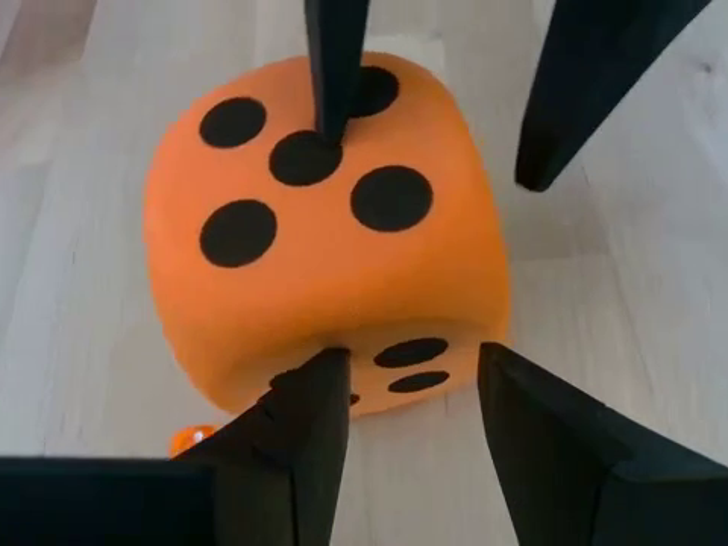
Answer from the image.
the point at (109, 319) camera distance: 194 mm
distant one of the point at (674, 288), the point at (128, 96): The point at (128, 96)
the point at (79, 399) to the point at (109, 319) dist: 32 mm
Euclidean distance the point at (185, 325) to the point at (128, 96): 203 mm
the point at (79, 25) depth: 283 mm
